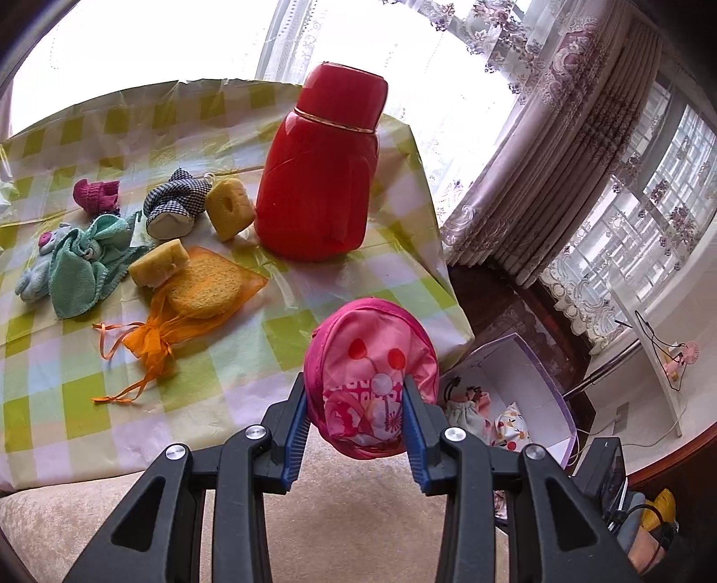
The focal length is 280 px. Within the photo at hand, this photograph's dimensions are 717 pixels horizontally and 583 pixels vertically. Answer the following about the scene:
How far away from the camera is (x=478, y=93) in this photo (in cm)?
73.5

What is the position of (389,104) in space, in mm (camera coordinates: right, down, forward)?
(116, -651, 692)

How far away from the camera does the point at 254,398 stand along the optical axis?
21.3cm

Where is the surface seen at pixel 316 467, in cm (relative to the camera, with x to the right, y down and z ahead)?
(-2.6, 11.2, 17.2)

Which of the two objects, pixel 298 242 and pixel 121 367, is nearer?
pixel 121 367

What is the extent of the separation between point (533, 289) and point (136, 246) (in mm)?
2223

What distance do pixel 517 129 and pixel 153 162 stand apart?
126.7 centimetres

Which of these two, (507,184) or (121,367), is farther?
(507,184)

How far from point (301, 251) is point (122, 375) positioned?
0.778 ft

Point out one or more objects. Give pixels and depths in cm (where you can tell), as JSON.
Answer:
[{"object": "tall red thermos", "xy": [321, 179], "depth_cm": 25.0}, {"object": "checked pouch", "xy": [173, 203], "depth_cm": 24.9}, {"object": "checked tablecloth", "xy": [58, 386]}, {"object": "orange mesh bag", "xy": [197, 295]}, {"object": "small pink toy backpack", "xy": [372, 359], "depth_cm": 10.8}, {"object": "box", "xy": [524, 381], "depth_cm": 43.7}]

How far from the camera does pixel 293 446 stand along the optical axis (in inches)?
3.01

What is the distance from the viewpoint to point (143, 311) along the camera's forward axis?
219 millimetres

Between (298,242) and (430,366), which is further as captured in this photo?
(298,242)

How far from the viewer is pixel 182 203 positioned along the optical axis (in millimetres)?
268

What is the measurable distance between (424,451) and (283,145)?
0.934ft

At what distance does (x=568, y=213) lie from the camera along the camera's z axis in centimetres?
121.0

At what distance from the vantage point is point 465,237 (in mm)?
1249

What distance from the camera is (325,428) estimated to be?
0.098 metres
